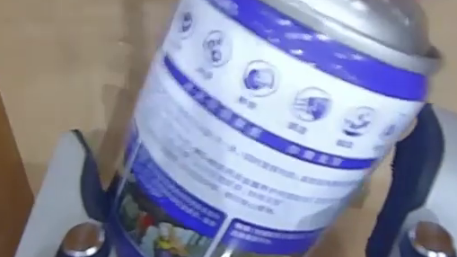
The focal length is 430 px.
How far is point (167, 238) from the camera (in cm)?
8.8
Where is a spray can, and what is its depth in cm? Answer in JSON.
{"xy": [294, 62], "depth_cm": 7.1}
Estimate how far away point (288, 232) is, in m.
0.087
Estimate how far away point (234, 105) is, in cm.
7.5
